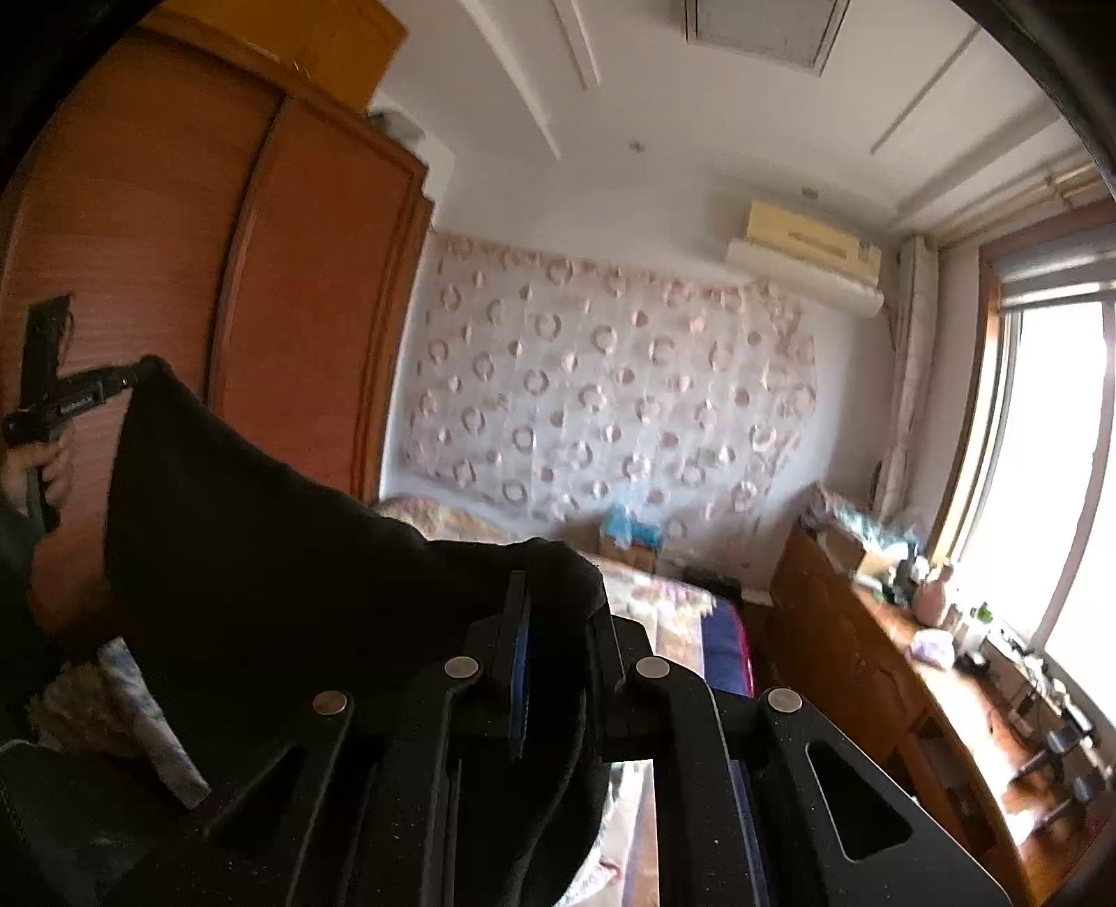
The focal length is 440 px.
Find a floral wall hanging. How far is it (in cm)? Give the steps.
Position in the image: (600, 377)
Edge pixels: (587, 519), (628, 268)
Size in pixels = sqrt((628 - 587)^2 + (519 - 268)^2) = 254 px
Real size: about 140.2 cm
Distance from the camera = focal length * real size / size in pixels = 440 * 140.2 / 254 = 242.9 cm
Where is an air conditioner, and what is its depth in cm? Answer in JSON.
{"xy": [810, 259], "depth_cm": 179.1}
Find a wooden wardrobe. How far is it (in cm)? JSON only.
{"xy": [210, 280], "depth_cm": 68.5}
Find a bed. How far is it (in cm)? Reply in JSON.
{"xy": [663, 594], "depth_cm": 149.7}
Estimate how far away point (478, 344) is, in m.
2.353
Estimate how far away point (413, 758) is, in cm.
5.2
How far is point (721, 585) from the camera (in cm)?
217.2
